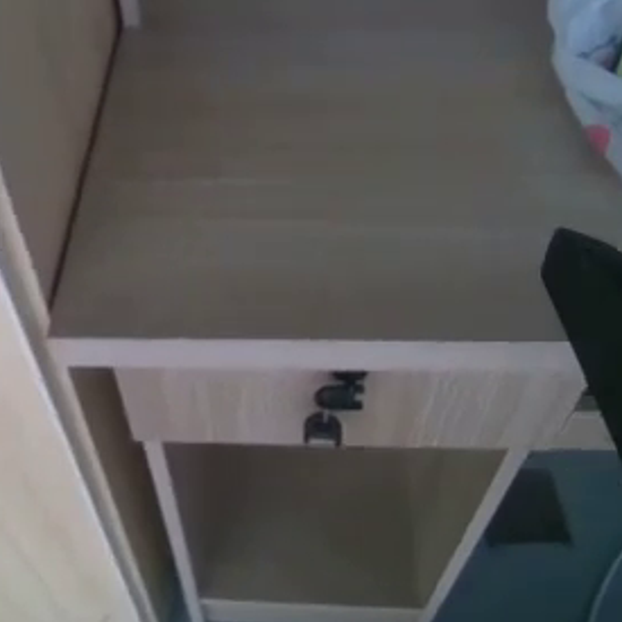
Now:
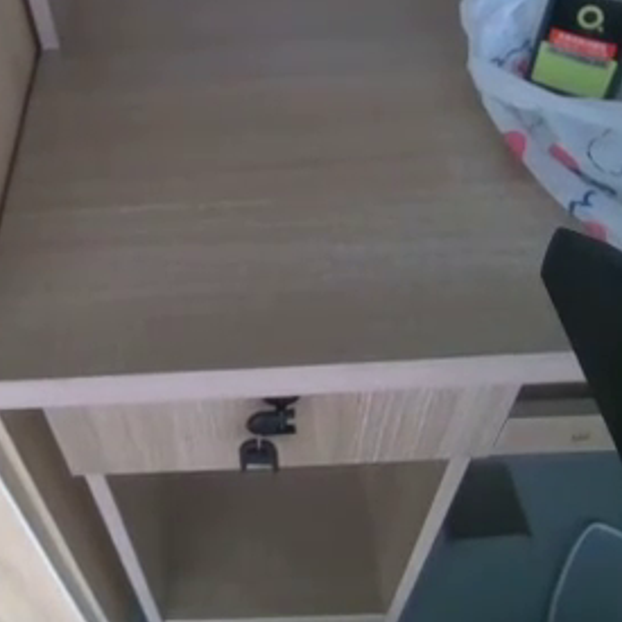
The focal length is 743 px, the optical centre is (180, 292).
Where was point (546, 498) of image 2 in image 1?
[591, 509]
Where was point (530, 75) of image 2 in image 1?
[615, 71]
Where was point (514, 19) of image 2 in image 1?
[603, 14]
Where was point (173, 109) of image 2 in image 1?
[252, 89]
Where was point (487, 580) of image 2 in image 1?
[525, 585]
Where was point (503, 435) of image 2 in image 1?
[566, 428]
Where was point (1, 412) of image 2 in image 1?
[71, 370]
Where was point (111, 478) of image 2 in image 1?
[169, 446]
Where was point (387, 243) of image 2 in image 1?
[464, 228]
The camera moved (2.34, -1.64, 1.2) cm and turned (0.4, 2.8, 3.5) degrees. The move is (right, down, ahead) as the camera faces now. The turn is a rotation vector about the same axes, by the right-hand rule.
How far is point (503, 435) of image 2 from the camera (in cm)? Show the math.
Match in image 1: (566, 428)
Lens distortion: small
Corrected for the turn = (566, 428) rotated by (-0.4, -2.8, -3.5) degrees = (529, 408)
Disparity in y = 408 − 435 = -27 px
Pixels from centre = 408 − 292 = 116 px
Depth = (focal length × move down − pixels from centre × move ahead) / disparity = (743 × (-1.64) − 116 × 1.2) / (-27) = (-1218.52 − 139.2) / (-27) = -1357.72 / (-27) = 50.3 cm
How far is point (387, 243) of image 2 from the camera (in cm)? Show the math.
Match in image 1: (464, 228)
Lens distortion: small
Corrected for the turn = (464, 228) rotated by (-0.4, -2.8, -3.5) degrees = (419, 218)
Disparity in x = 419 − 387 = 32 px
Pixels from centre = 419 − 180 = 239 px
Depth = (focal length × move right − pixels from centre × move ahead) / disparity = (743 × 2.34 − 239 × 1.2) / 32 = (1738.62 − 286.8) / 32 = 1451.82 / 32 = 45.4 cm
